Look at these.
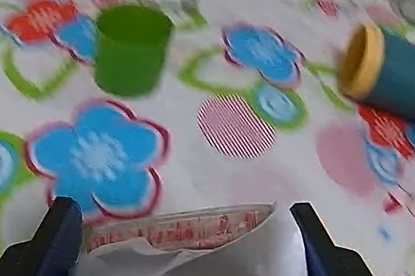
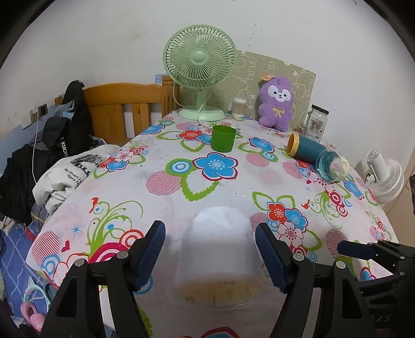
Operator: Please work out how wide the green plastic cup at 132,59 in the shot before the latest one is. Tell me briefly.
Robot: I'd estimate 4.7 centimetres.
